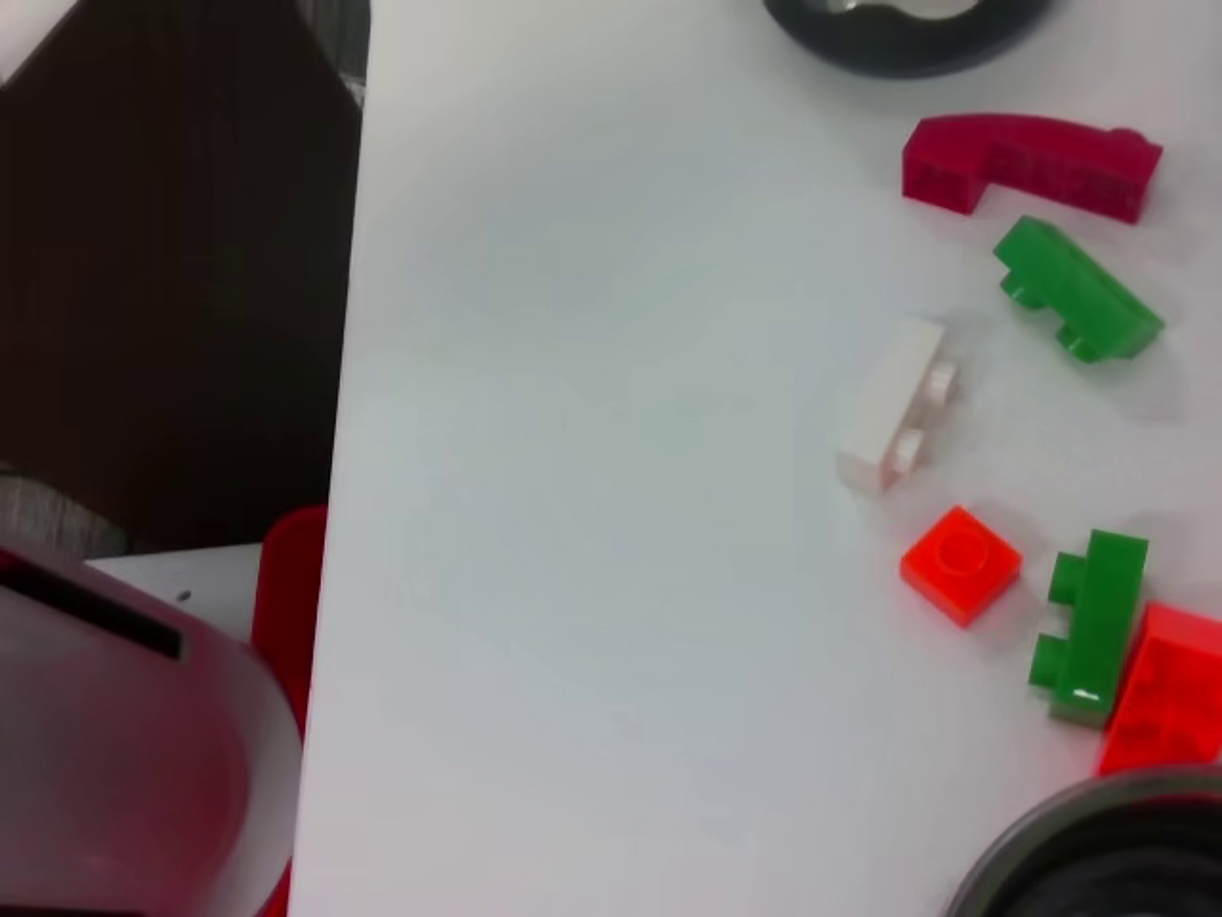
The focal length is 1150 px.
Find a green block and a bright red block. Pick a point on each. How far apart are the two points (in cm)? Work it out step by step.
Green block: pixel (1110, 323), depth ≈ 21.9 cm
Bright red block: pixel (961, 564), depth ≈ 21.3 cm
Offset across the image ≈ 5.4 cm
Depth offset = 21.9 − 21.3 = 0.6 cm
Total distance = √(offset across the image² + depth offset²) = √(5.4² + 0.6²) = 5.4 cm
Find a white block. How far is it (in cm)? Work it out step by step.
Pixel: (909, 383)
Edges: (862, 488), (936, 325)
Span in pixels = √((936 − 862)² + (488 − 325)²) = 179 px
Physical span ≈ 3.5 cm
Distance = focal length × physical span / span in pixels = 1150 × 3.5 / 179 = 22.5 cm
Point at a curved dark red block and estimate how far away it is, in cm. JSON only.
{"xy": [1083, 167], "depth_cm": 23.3}
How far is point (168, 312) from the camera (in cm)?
80.8
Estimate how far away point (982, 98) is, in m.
0.261
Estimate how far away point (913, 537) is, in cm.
22.6
